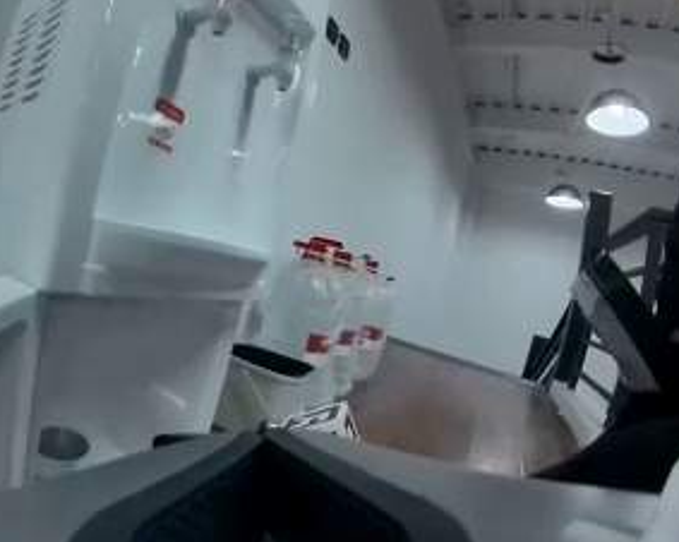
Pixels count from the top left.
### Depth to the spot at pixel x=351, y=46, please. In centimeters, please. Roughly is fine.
151cm, roughly.

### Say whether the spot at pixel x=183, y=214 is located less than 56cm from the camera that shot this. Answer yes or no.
yes

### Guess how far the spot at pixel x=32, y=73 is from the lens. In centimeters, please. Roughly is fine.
That's 21cm.

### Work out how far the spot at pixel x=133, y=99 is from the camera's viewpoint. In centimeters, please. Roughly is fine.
That's 23cm.

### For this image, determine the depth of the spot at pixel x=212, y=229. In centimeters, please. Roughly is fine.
Looks like 35cm.

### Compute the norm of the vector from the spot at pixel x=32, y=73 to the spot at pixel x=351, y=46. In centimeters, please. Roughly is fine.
approx 156cm

